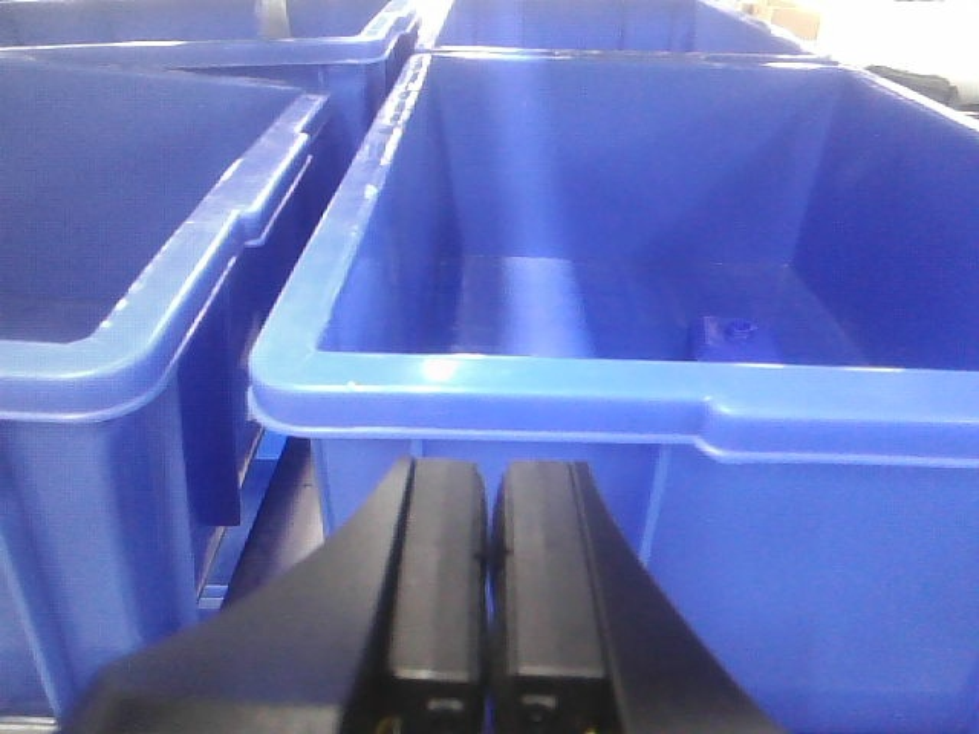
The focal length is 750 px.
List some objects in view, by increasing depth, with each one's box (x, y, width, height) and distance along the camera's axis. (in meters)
small blue object: [691, 317, 94, 47]; 0.406 m
blue plastic bin: [0, 60, 330, 654]; 0.526 m
blue plastic bin: [251, 52, 728, 682]; 0.613 m

